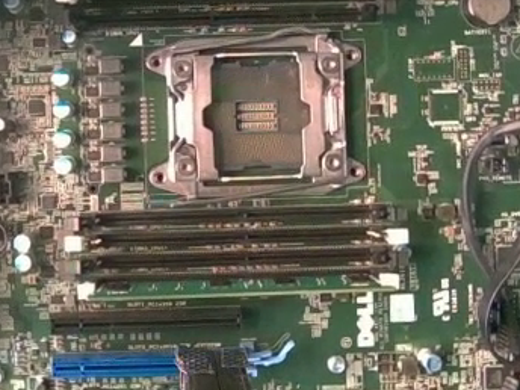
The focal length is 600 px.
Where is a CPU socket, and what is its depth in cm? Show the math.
Position in the image: (256, 118)
Opposite edges: (168, 116), (345, 112)
Size in pixels = √((345 - 168)² + (116 - 112)²) = 177 px
True size ≈ 8.5 cm
Distance = focal length · true size / size in pixels = 600 · 8.5 / 177 = 28.8 cm
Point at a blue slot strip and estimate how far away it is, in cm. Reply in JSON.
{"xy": [121, 363], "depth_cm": 28.1}
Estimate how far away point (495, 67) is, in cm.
29.1
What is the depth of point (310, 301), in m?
0.29
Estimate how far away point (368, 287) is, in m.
0.28
